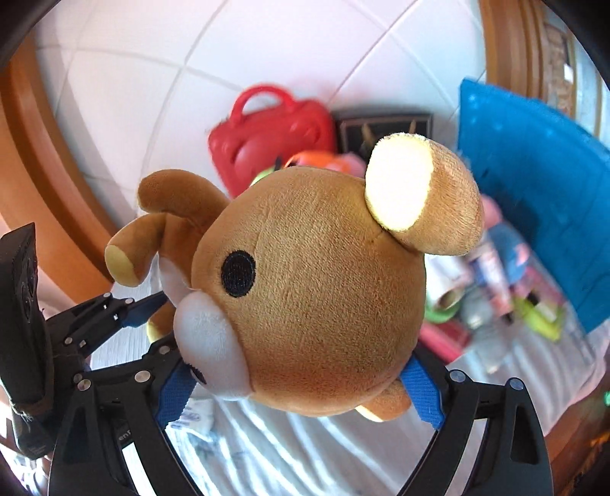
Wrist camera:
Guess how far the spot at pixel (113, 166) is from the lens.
20.4 in from the camera.

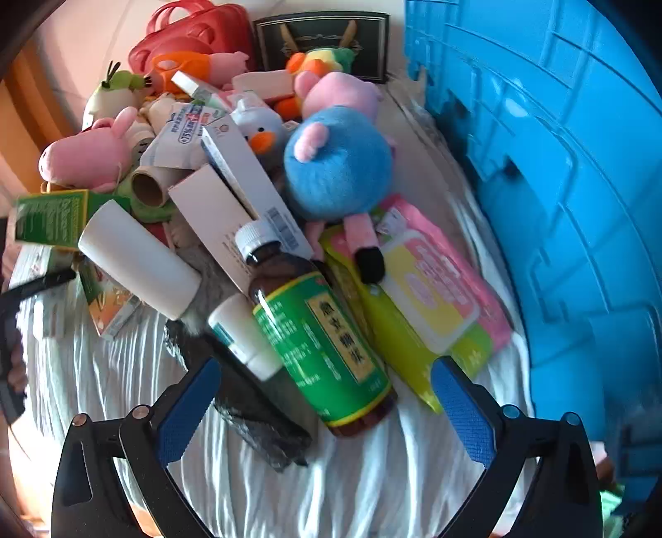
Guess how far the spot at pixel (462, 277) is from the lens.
7.4 in from the camera.

